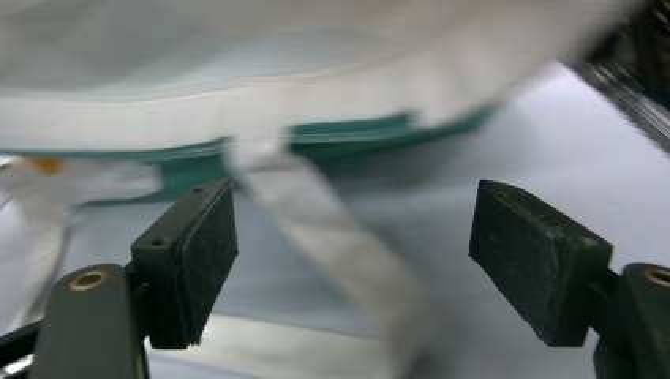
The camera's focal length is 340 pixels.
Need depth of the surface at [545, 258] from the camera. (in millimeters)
That's 75 millimeters.

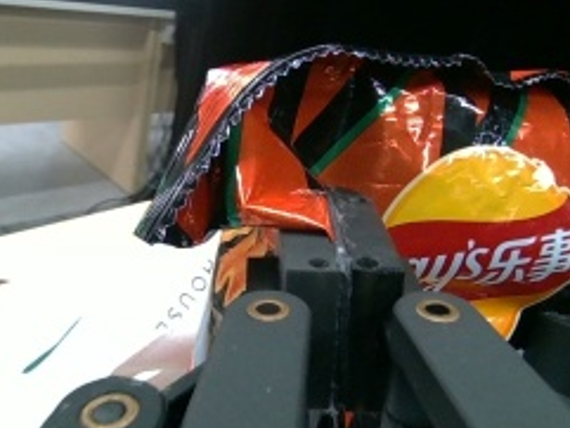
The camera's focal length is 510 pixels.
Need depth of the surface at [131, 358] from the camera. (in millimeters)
That's 386 millimeters.

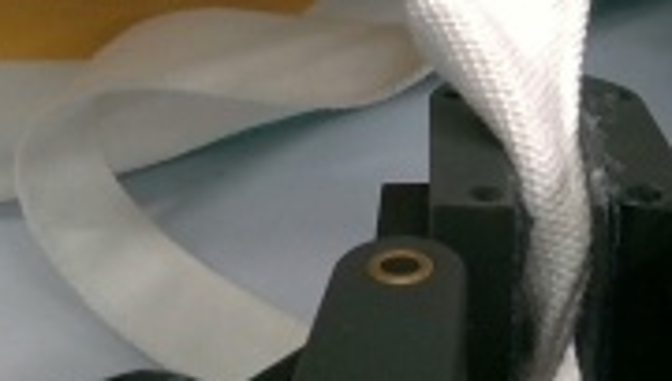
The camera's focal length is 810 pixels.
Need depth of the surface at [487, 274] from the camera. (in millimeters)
That's 81 millimeters.

